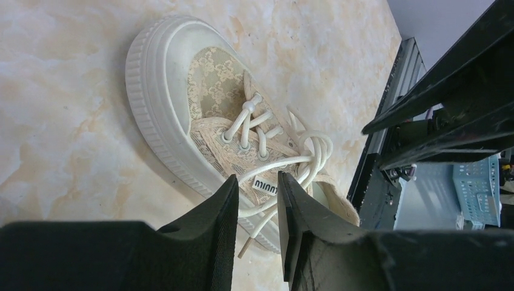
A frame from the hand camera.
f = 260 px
If the ribbed sole were picked up and set down at the light cream canvas sneaker, it would have traveled across the image to the right.
In image terms, the vertical direction the light cream canvas sneaker must move to reach the ribbed sole is up.
